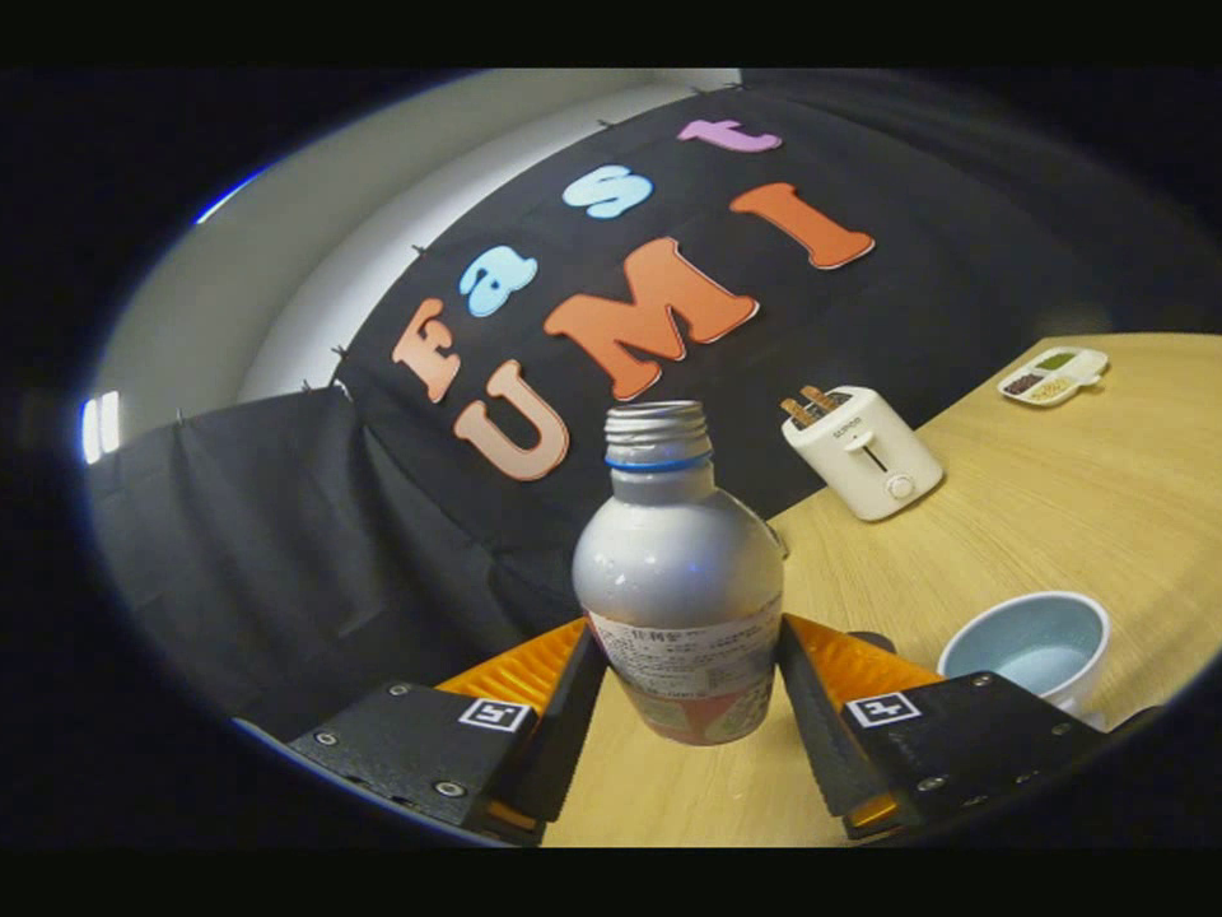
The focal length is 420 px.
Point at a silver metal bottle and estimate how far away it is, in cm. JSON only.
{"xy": [677, 580], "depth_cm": 10.0}
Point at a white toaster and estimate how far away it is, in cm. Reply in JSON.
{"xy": [864, 450], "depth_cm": 41.4}
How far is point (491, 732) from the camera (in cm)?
6.3
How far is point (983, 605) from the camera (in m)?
0.216
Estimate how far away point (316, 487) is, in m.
0.812
